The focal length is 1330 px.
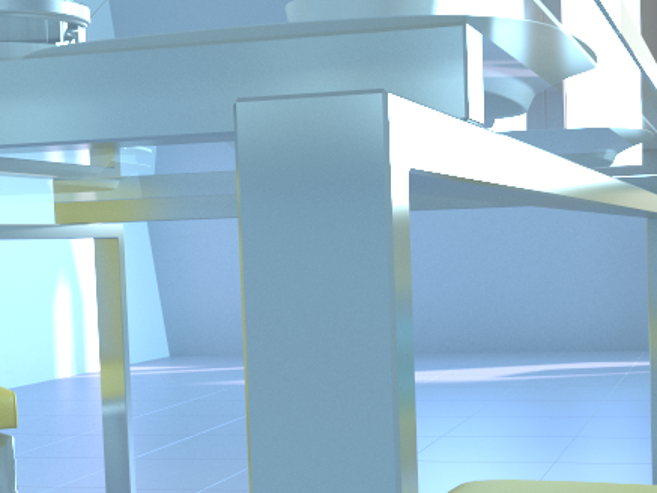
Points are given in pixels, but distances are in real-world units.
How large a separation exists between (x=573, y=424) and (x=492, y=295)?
7.83ft

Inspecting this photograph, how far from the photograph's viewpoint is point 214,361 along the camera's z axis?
6.10m

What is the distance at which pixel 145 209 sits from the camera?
4.73 ft

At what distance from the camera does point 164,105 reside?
14.3 inches

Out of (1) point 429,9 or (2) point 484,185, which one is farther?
(2) point 484,185

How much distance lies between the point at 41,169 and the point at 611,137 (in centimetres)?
37

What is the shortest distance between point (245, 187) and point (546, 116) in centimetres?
36

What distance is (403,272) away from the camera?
0.87ft

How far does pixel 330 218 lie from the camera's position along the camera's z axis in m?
0.26

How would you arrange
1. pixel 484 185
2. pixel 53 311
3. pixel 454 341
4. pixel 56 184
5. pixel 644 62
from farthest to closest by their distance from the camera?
pixel 454 341 → pixel 53 311 → pixel 56 184 → pixel 644 62 → pixel 484 185

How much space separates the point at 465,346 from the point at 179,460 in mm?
2937

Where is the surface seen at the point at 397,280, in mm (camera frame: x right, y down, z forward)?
(14, 7, 262)

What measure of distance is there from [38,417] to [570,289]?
2.60 metres

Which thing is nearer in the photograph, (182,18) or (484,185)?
(182,18)

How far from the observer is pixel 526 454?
3.16 meters

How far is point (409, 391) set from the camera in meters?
0.27

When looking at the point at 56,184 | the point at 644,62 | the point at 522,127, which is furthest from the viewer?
the point at 56,184

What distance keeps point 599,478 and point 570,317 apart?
3.14m

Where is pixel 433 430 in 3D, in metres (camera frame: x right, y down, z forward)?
(0.29, 0.50, 3.62)

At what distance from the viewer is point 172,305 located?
21.2 feet

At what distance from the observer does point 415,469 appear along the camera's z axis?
271 mm

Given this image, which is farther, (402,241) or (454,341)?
(454,341)

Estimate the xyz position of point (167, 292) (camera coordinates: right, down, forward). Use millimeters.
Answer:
(-775, 224, 6481)
